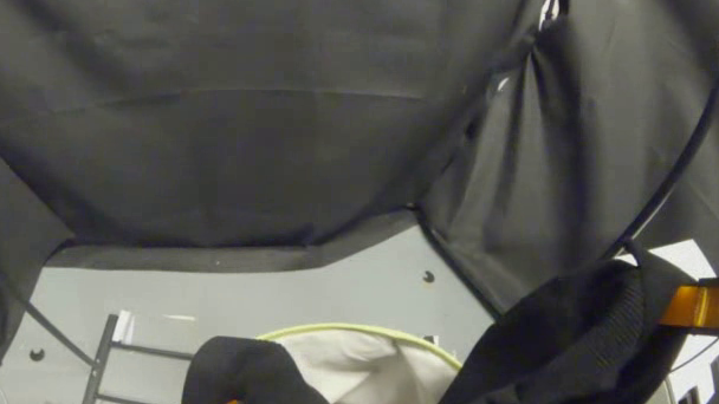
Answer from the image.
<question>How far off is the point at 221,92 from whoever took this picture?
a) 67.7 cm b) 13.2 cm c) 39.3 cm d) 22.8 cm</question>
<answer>a</answer>
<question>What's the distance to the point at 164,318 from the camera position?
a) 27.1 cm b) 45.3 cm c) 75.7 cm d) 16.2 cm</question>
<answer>c</answer>
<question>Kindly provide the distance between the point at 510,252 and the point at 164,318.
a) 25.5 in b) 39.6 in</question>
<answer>b</answer>
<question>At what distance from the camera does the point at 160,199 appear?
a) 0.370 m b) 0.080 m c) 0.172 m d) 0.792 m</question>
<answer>d</answer>
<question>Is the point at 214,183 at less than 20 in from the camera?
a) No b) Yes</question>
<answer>a</answer>
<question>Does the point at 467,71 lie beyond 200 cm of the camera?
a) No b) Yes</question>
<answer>a</answer>
